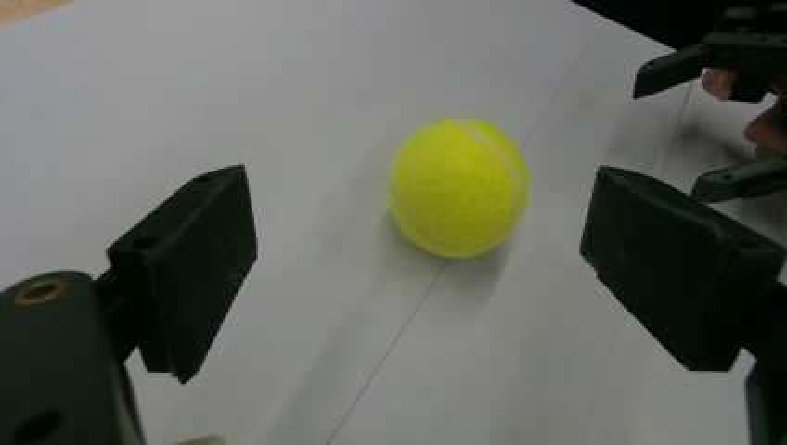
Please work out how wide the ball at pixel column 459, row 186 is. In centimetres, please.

roughly 6.2 centimetres

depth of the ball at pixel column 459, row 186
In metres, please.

0.164 metres or so.

